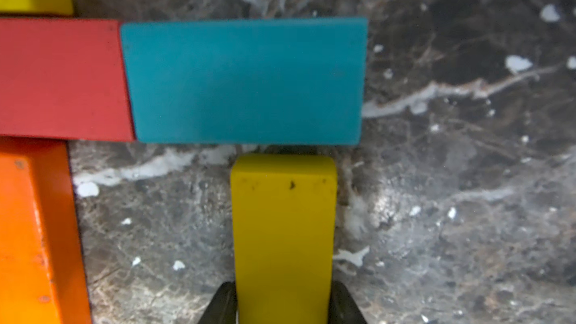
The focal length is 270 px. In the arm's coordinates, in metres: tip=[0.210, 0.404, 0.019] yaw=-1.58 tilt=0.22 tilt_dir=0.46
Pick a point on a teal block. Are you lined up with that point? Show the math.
Teal block: at (242, 80)
Going straight down, the gripper lands at: (281, 289)
Offset right in the picture ≈ -0.010 m
Offset up in the picture ≈ 0.068 m
Picture right, in the arm's axes = (cos(yaw), sin(yaw)) = (cos(-1.58), sin(-1.58)) = (-0.009, -1.000)
Picture up, in the arm's axes = (-sin(yaw), cos(yaw)) = (1.000, -0.009)
Move = offset right · picture right + offset up · picture up = -0.010 · (-0.009, -1.000) + 0.068 · (1.000, -0.009) = (0.068, 0.009) m
New position = tip + move = (0.210, 0.404) + (0.068, 0.009) = (0.278, 0.413) m
Length of the move = √(0.068² + 0.009²) = 0.069 m
Lined up (within 0.02 m)? 0.069 ≥ 0.02, so no
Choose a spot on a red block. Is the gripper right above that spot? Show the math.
Red block: at (25, 77)
Going straight down, the gripper lands at: (281, 289)
Offset right in the picture ≈ -0.068 m
Offset up in the picture ≈ 0.068 m
Picture right, in the arm's axes = (cos(yaw), sin(yaw)) = (cos(-1.58), sin(-1.58)) = (-0.009, -1.000)
Picture up, in the arm's axes = (-sin(yaw), cos(yaw)) = (1.000, -0.009)
Move = offset right · picture right + offset up · picture up = -0.068 · (-0.009, -1.000) + 0.068 · (1.000, -0.009) = (0.069, 0.067) m
New position = tip + move = (0.210, 0.404) + (0.069, 0.067) = (0.279, 0.471) m
Length of the move = √(0.069² + 0.067²) = 0.096 m
Lined up (within 0.02 m)? 0.096 ≥ 0.02, so no
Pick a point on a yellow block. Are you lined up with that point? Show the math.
Yellow block: at (282, 187)
Going straight down, the gripper lands at: (281, 289)
Offset right in the picture ≈ 0.001 m
Offset up in the picture ≈ 0.041 m
Picture right, in the arm's axes = (cos(yaw), sin(yaw)) = (cos(-1.58), sin(-1.58)) = (-0.009, -1.000)
Picture up, in the arm's axes = (-sin(yaw), cos(yaw)) = (1.000, -0.009)
Move = offset right · picture right + offset up · picture up = 0.001 · (-0.009, -1.000) + 0.041 · (1.000, -0.009) = (0.041, -0.001) m
New position = tip + move = (0.210, 0.404) + (0.041, -0.001) = (0.251, 0.403) m
Length of the move = √(0.041² + (-0.001)²) = 0.041 m
Lined up (within 0.02 m)? 0.041 ≥ 0.02, so no
